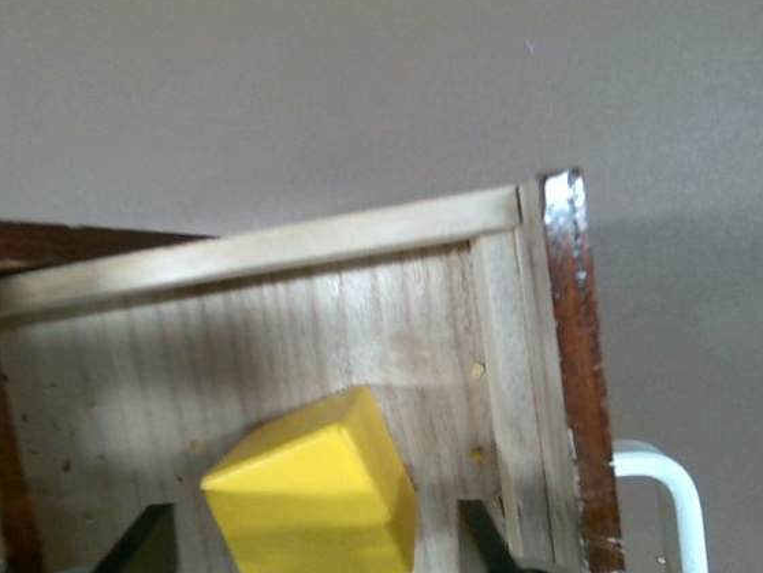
| end effector lateral offset to the white U-shaped bar handle at (691,521) (inches; positive means right) | 4.3 |
| Euclidean distance to the small bright yellow cube at (315,520) from fingertips (inches) | 0.9 |
